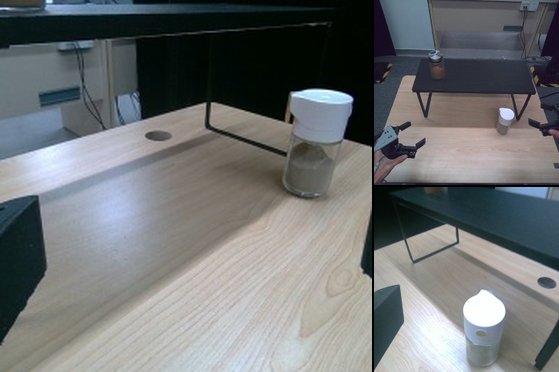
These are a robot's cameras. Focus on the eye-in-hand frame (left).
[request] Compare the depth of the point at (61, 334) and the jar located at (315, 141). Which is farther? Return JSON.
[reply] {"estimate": "jar located at (315, 141)"}
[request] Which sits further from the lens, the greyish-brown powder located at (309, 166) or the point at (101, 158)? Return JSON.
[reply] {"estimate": "point at (101, 158)"}
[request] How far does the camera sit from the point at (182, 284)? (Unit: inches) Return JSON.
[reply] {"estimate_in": 14.2}
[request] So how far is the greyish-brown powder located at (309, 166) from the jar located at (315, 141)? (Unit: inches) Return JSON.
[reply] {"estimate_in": 1.6}
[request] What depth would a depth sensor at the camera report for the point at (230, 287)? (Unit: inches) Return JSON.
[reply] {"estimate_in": 14.2}
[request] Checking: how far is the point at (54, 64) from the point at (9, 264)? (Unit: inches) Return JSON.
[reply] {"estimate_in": 73.0}
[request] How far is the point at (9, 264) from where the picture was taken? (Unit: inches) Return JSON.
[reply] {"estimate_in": 2.9}
